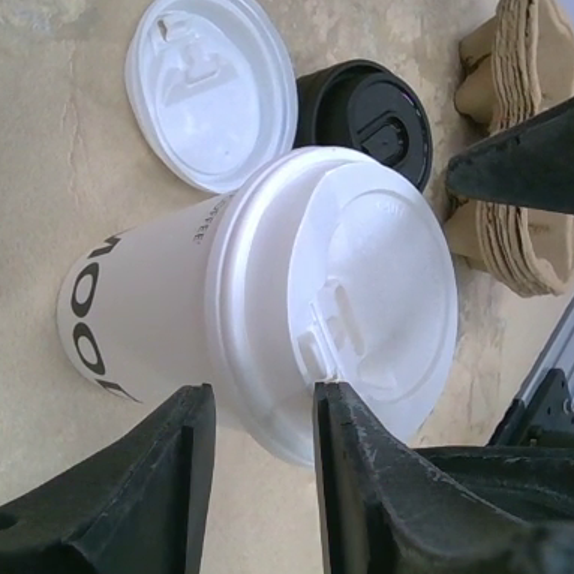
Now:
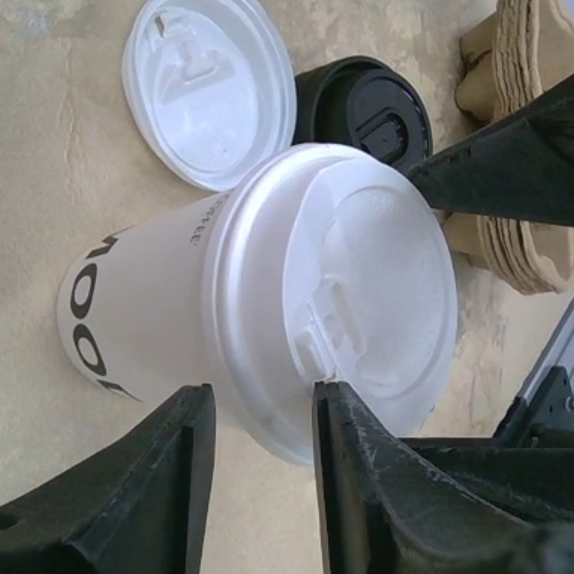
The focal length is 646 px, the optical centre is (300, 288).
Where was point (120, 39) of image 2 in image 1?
[123, 42]
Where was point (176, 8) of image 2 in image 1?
[178, 11]
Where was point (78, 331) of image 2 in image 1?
[78, 330]
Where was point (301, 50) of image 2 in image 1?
[302, 53]
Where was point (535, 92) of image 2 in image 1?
[536, 95]
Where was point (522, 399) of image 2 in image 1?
[520, 401]
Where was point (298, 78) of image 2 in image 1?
[300, 81]
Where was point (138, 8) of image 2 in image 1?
[141, 11]
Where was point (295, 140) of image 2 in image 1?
[297, 143]
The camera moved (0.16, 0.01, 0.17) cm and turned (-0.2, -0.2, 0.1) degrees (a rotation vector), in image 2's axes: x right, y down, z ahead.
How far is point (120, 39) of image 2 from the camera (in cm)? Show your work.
Same point in image 1: (123, 42)
Lens distortion: small
With the camera's turn undone = (123, 42) rotated by (0.2, 0.2, -0.1) degrees = (125, 40)
Shift in x = 125 − 120 = 5 px, too small to triangulate
Depth by eye ≈ 26.1 cm
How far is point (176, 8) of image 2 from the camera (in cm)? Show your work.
Same point in image 1: (178, 11)
Lens distortion: small
With the camera's turn undone = (178, 11) rotated by (0.2, 0.2, -0.1) degrees = (180, 9)
Shift in x = 180 − 176 = 4 px, too small to triangulate
Depth by eye ≈ 27.6 cm
